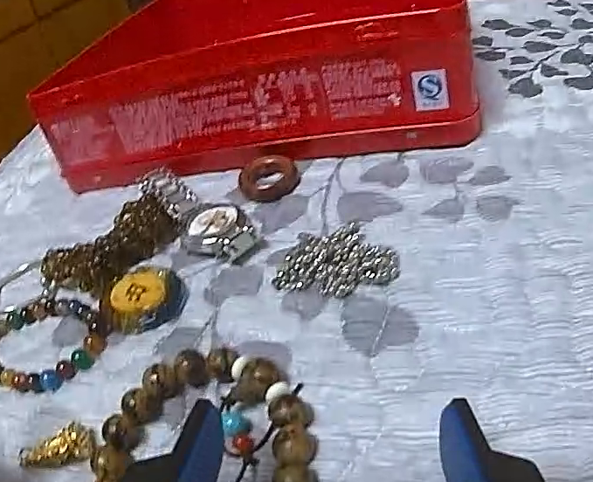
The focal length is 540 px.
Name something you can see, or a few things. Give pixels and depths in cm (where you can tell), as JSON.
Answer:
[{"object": "gold charm", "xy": [61, 442], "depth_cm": 15.9}, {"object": "silver bead chain", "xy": [335, 265]}, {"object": "red tin box", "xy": [262, 58], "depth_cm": 23.7}, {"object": "coloured bead bracelet", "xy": [42, 342]}, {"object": "brown wooden bead bracelet", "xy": [245, 450]}, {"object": "wooden ring", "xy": [269, 176]}]

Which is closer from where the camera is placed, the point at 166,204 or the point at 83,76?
the point at 166,204

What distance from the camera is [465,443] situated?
0.095m

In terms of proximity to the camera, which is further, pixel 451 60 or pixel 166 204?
pixel 166 204

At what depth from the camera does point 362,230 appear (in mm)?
213

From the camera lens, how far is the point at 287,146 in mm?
264

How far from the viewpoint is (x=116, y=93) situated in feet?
0.854

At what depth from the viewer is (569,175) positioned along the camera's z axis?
20.8 cm

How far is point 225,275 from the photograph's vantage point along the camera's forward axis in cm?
21.4

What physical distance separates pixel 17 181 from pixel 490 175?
32.2cm

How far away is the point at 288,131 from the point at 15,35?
1576 mm

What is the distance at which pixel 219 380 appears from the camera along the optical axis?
0.553 ft

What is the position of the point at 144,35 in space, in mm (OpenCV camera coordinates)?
(-125, -169, 404)

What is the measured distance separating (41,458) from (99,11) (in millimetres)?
1854

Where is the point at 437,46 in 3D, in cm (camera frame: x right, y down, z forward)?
(6.0, -8.5, 21.7)

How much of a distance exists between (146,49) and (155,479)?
390 mm

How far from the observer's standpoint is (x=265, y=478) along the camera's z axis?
13.9 centimetres

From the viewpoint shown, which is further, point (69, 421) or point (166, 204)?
point (166, 204)
